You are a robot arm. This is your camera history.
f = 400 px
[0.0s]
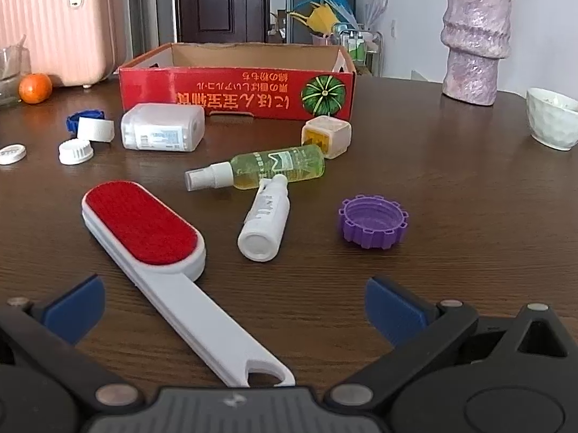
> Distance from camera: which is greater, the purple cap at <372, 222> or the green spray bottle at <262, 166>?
the green spray bottle
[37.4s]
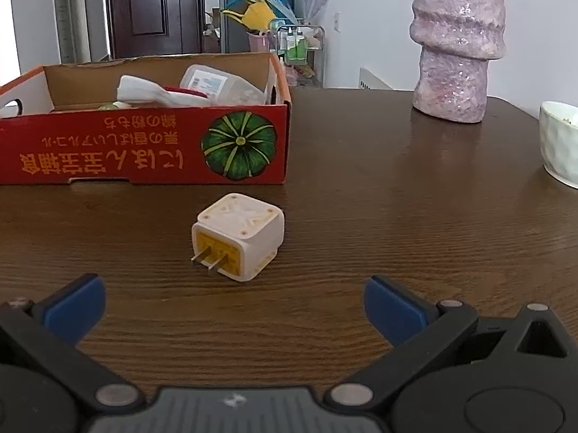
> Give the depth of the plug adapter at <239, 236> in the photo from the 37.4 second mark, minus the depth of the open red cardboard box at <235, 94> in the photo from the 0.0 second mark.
-301 mm
